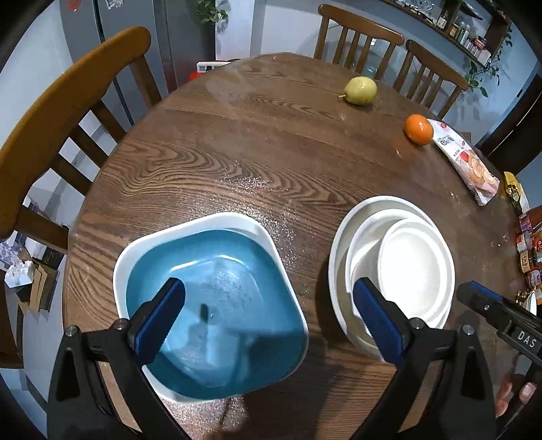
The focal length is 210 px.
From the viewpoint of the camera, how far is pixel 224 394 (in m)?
0.111

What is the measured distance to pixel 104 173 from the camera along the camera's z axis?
0.673 feet

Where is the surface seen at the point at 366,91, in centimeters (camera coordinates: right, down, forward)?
(16.2, -22.3, 27.9)

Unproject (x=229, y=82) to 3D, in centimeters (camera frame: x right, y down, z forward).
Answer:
(-7.6, -24.7, 30.4)

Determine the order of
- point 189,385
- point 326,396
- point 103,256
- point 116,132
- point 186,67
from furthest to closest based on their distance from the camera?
1. point 186,67
2. point 116,132
3. point 103,256
4. point 326,396
5. point 189,385

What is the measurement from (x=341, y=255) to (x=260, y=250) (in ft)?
0.195

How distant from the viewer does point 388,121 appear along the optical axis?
0.316 meters

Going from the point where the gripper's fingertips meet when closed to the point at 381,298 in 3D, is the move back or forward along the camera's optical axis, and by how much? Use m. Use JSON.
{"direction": "back", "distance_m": 0.043}

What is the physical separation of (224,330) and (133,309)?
7.9cm

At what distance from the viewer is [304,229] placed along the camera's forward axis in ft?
0.676

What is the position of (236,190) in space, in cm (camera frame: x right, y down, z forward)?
(-3.7, -3.3, 21.5)

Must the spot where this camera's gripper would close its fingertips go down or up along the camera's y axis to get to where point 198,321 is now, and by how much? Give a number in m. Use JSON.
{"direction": "down", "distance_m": 0.047}

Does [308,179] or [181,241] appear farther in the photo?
[308,179]

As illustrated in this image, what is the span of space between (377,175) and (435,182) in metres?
0.137

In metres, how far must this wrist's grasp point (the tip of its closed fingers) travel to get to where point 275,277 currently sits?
0.022

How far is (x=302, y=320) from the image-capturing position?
0.138 metres

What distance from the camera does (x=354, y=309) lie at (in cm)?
12.1

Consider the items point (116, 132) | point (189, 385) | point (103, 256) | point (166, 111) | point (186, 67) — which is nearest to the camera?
point (189, 385)

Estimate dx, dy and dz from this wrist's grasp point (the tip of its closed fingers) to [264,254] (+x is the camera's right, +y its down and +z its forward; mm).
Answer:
(-6, -11, 23)

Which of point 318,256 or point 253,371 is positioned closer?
point 253,371

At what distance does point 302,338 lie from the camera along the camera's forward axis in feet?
0.443

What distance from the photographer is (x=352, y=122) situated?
0.958 feet

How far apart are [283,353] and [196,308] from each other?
0.079 meters

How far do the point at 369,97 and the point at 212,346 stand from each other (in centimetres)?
41.2

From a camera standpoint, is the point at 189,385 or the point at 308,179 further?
the point at 308,179

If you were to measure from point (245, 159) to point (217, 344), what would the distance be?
194 millimetres

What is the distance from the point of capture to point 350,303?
12.4cm
